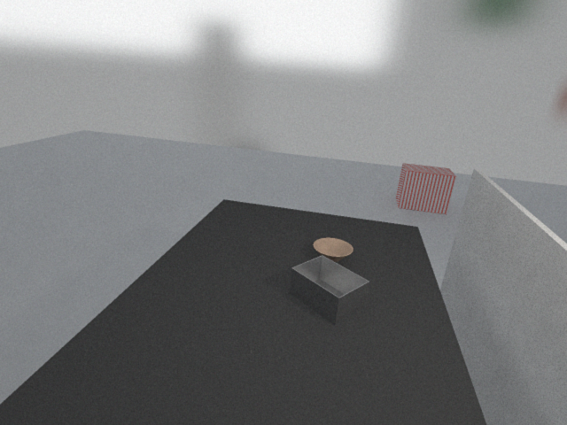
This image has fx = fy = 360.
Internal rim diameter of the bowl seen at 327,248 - 13.2 cm
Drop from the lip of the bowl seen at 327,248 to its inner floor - 4.3 cm
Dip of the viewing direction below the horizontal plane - 22 degrees
